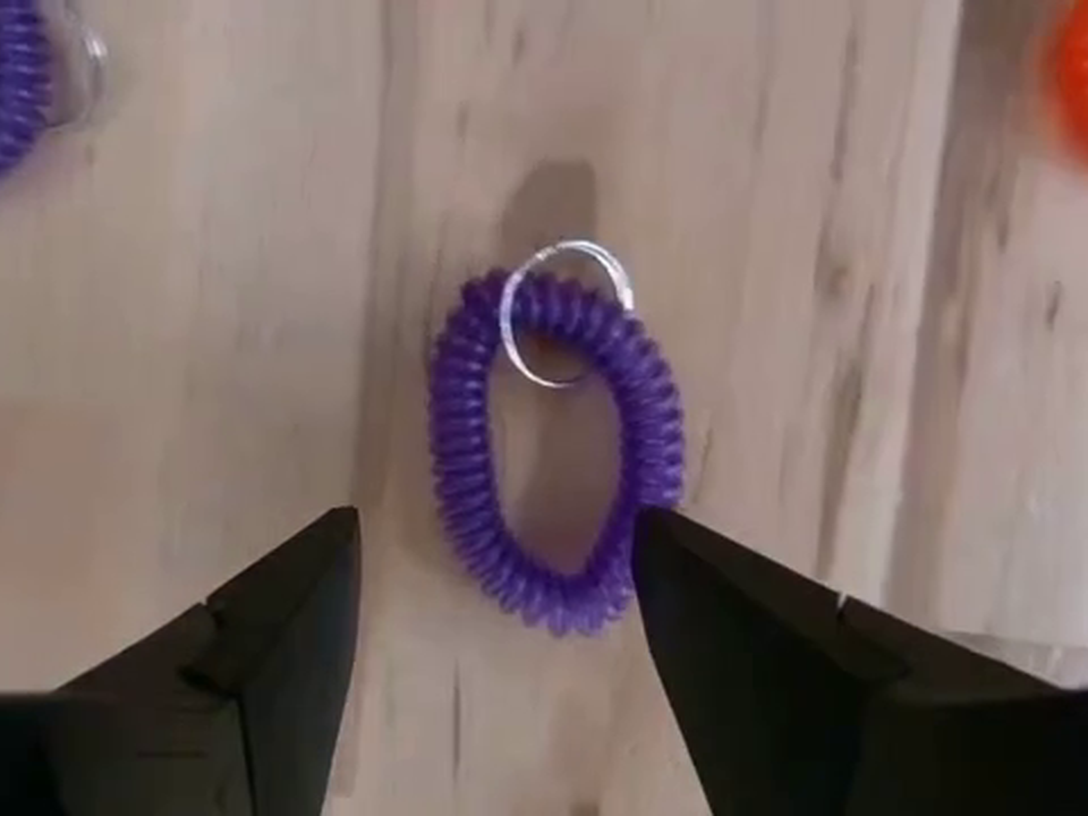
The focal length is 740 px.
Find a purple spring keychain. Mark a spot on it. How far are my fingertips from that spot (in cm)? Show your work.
Where the fingertips would meet: pixel (508, 537), depth ≈ 10.9 cm
Purple spring keychain: pixel (524, 302), depth ≈ 12.2 cm
Ahead = object depth - fingertip depth = 12.2 - 10.9 = 1.3 cm
Right of the fingertips ≈ 0.4 cm
Down from the fingertips ≈ -3.7 cm
Distance = √(ahead² + right² + down²) = √(1.3² + 0.4² + (-3.7)²) = 3.9 cm
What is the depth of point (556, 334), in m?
0.12
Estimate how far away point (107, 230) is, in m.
0.13
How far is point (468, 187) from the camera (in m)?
0.13
